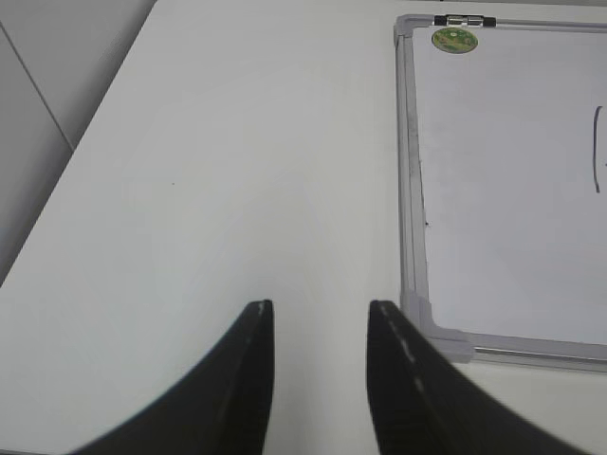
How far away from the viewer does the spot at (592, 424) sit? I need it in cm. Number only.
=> 30.3
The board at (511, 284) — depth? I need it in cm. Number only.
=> 36.4
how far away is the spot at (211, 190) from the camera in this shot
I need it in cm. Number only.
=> 41.5
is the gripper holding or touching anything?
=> nothing that i can see
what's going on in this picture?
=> two dark gripper fingers reach over a plain white surface, with a grey-framed white panel off to the right that has a small green oval near its top.
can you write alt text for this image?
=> dark gripper fingers above a white surface beside a white panel with a grey frame.
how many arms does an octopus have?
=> an octopus has eight arms.
